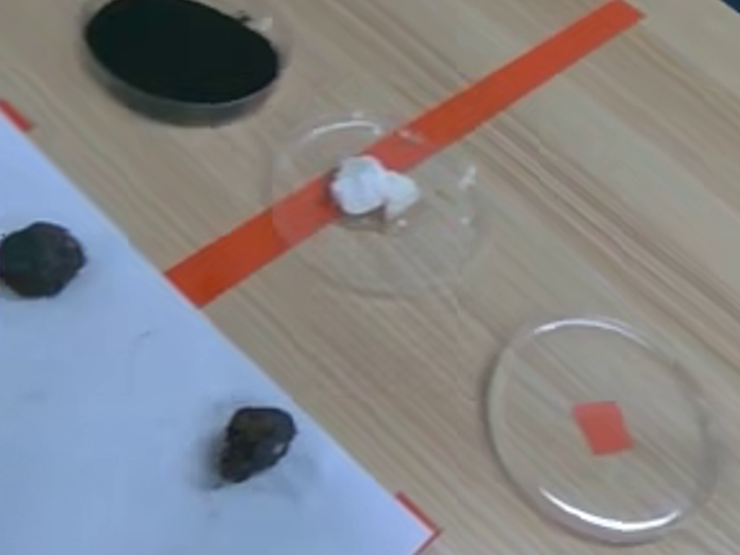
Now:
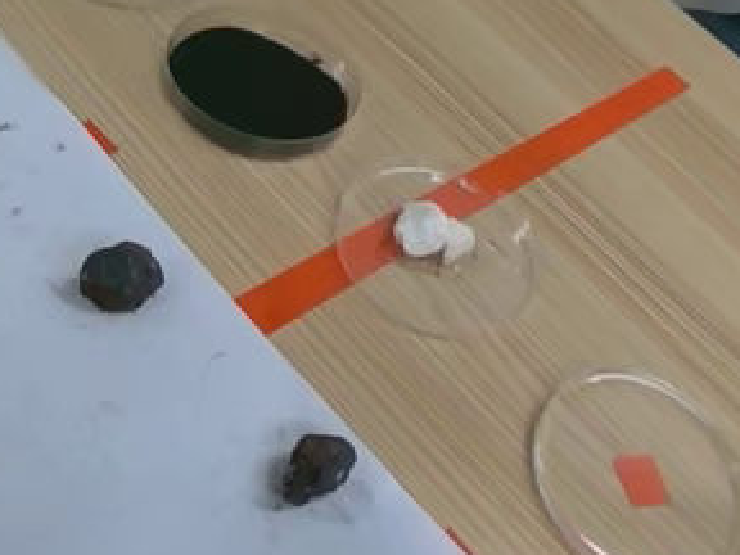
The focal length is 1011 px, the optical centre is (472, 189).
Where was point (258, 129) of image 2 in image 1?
[183, 95]
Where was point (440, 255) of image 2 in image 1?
[382, 211]
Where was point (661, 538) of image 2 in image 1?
[626, 484]
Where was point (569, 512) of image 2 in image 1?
[527, 466]
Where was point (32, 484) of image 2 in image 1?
out of view
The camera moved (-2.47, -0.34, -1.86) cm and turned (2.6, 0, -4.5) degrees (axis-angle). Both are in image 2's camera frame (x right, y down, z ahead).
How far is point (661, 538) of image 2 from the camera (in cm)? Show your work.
In image 1: (626, 484)
Lens distortion: small
Without the rotation = (626, 484) rotated by (-2.6, 0, 4.5) degrees = (602, 546)
Disparity in x = 602 - 661 = -59 px
Pixels from centre = 602 - 472 = 130 px
Depth = (focal length * move right - pixels from centre * move ahead) / disparity = (1011 * (-2.47) - 130 * (-1.86)) / (-59) = (-2497.17 - (-241.8)) / (-59) = -2255.37 / (-59) = 38.2 cm
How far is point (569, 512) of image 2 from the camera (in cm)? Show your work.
In image 1: (527, 466)
Lens distortion: small
Without the rotation = (527, 466) rotated by (-2.6, 0, 4.5) degrees = (504, 519)
Disparity in x = 504 - 569 = -65 px
Pixels from centre = 504 - 472 = 32 px
Depth = (focal length * move right - pixels from centre * move ahead) / disparity = (1011 * (-2.47) - 32 * (-1.86)) / (-65) = (-2497.17 - (-59.52)) / (-65) = -2437.65 / (-65) = 37.5 cm
